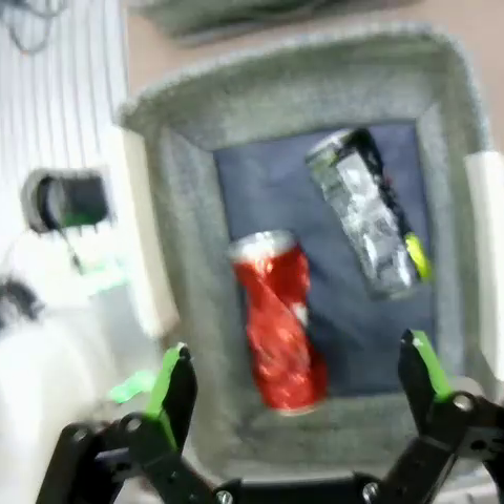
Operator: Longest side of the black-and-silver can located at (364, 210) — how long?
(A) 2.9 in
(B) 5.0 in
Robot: B
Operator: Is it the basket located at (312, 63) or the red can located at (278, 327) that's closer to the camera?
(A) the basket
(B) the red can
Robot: A
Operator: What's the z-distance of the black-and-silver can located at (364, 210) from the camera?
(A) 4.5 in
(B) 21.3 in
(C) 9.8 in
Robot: C
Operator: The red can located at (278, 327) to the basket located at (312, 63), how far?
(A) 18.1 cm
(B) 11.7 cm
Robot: A
